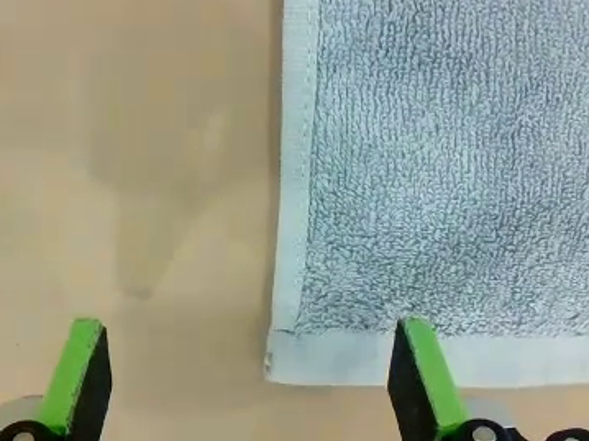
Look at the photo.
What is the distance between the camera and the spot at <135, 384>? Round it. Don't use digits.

seventeen centimetres

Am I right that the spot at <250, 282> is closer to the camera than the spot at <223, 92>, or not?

no

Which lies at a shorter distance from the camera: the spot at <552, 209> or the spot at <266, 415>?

the spot at <552, 209>

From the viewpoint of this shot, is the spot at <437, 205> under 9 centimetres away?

no

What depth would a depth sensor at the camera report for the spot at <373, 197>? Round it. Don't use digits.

fifteen centimetres

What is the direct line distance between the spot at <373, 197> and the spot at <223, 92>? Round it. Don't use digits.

five centimetres

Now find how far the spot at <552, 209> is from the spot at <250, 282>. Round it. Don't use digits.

eight centimetres

